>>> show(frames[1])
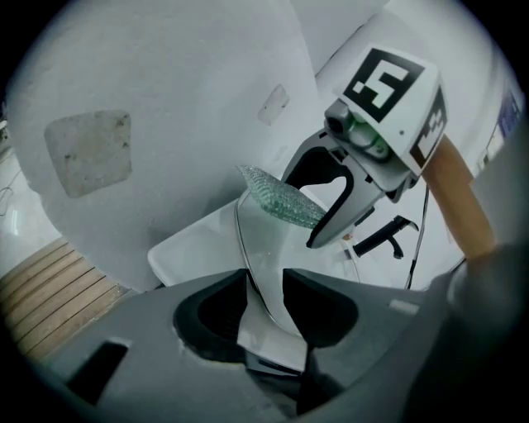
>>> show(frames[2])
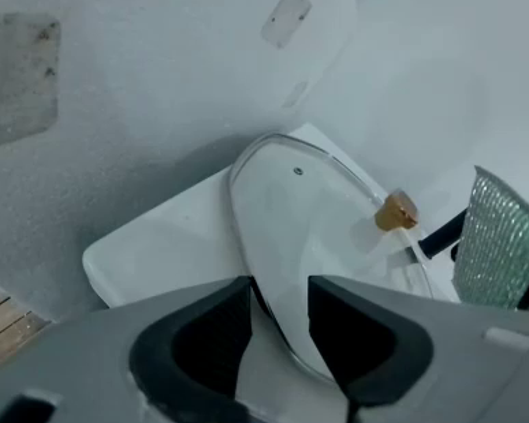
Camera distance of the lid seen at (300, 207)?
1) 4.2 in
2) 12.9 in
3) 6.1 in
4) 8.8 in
4
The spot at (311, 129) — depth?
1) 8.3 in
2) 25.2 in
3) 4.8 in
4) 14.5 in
4
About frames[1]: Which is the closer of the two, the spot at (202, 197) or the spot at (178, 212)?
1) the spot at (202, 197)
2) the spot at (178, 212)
2
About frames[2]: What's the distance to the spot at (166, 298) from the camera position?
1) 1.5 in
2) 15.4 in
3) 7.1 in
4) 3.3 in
4
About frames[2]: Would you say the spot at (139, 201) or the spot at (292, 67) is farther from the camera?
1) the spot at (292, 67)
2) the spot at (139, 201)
1
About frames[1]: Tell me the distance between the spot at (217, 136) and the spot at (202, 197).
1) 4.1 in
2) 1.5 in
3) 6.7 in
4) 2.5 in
1
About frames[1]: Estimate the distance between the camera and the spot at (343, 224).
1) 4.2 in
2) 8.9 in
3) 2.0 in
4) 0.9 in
1
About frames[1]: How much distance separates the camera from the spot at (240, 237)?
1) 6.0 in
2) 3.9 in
1
